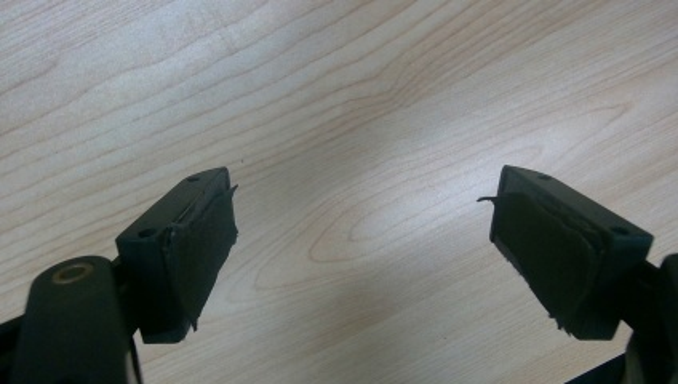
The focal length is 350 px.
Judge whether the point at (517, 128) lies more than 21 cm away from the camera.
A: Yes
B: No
B
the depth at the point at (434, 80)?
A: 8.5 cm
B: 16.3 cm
B
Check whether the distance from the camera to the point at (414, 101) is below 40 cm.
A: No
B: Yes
B
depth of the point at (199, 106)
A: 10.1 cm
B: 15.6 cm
B
